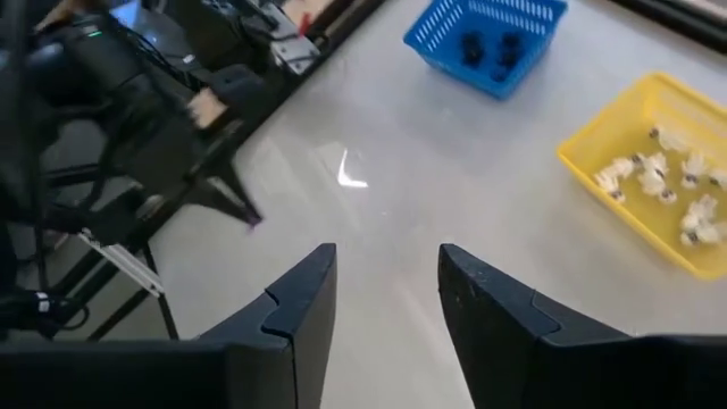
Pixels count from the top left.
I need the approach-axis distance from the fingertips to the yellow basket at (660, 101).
255 millimeters.
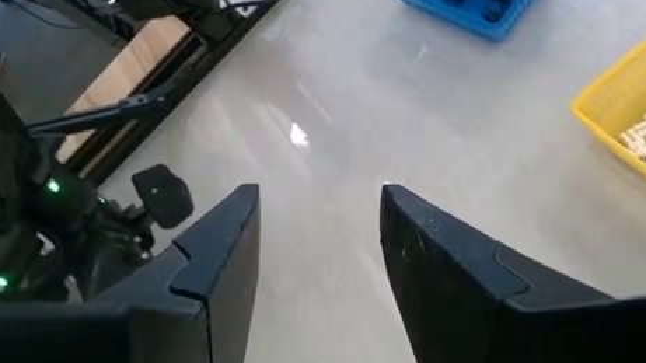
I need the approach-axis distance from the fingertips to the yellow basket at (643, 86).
253 millimeters.
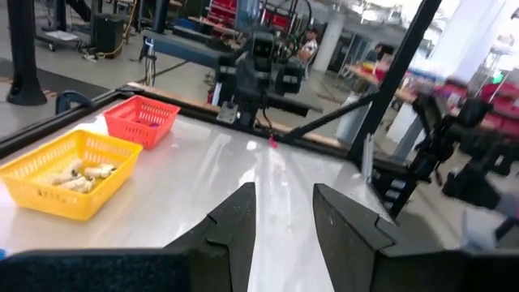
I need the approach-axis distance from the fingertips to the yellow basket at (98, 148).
319 millimeters.
